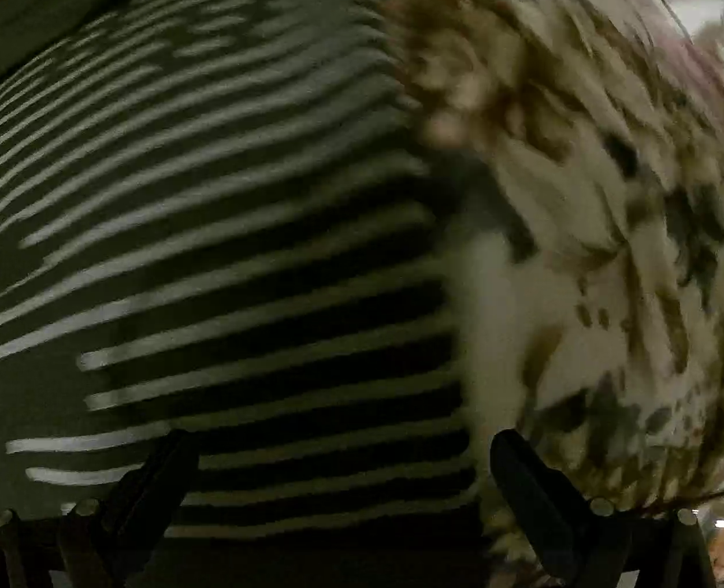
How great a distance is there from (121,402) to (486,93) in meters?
0.214

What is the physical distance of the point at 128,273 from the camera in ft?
0.439

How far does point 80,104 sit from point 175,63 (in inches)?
2.65

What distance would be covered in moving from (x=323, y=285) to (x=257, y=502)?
0.102 m

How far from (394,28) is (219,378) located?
18.5 cm

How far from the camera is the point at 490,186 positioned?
0.457ft

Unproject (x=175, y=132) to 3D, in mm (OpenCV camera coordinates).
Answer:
(-89, -82, 142)

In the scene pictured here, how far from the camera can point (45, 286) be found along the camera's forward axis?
12.7cm

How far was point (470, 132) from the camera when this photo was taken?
0.134m

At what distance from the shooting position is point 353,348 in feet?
0.457

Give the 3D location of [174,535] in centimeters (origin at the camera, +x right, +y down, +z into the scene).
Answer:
(-9.3, 11.9, 12.7)

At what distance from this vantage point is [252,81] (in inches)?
5.72

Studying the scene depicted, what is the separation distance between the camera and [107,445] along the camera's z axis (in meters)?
0.123

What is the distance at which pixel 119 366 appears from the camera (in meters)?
0.129
